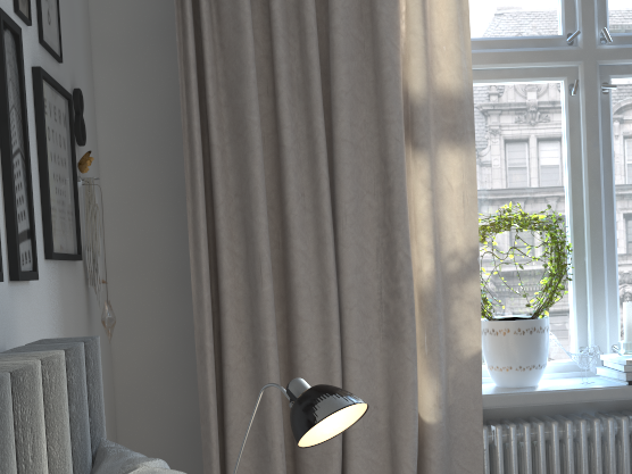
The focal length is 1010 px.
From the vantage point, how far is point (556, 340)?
10.7 ft

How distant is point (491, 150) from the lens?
3258mm

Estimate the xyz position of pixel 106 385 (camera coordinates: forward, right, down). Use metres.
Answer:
(2.91, -0.61, 0.43)

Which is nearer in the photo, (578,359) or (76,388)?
(76,388)

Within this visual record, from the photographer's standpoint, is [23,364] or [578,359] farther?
[578,359]

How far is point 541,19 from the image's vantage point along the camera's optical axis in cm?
328

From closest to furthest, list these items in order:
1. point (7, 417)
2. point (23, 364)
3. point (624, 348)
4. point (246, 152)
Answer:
point (7, 417) → point (23, 364) → point (246, 152) → point (624, 348)

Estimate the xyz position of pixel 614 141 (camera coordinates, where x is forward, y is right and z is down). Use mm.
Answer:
(3281, 971, -310)

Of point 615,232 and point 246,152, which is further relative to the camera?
point 615,232

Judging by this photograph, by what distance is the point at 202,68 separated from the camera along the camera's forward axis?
2.92m

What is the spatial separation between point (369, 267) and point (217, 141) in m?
0.55

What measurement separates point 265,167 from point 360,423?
2.54ft

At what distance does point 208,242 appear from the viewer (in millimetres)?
2888

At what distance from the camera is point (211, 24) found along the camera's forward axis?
113 inches

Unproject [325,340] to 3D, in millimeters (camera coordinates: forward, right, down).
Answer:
(2819, 27, 291)

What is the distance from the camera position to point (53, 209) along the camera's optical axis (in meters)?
2.31

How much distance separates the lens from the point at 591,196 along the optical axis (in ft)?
10.6

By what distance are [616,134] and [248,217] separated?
1.29 metres

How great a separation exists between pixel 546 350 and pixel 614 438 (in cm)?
33

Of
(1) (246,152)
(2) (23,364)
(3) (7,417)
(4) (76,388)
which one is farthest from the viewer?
(1) (246,152)

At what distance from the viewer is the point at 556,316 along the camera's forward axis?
325cm

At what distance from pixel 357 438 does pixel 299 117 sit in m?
0.92

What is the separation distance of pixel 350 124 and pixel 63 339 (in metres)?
1.28
